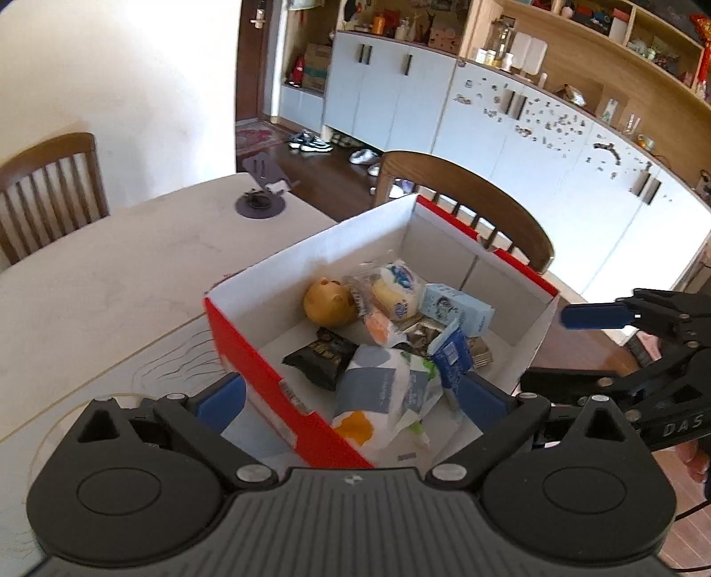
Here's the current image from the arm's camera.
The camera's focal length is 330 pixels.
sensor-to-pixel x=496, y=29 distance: 1384 mm
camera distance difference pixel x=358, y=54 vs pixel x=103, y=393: 1596 mm
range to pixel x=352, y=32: 1787 mm
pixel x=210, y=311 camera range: 232 mm
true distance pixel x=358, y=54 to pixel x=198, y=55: 1447 mm
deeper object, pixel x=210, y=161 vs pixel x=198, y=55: Pixel x=210, y=161
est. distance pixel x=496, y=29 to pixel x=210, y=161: 1808 mm
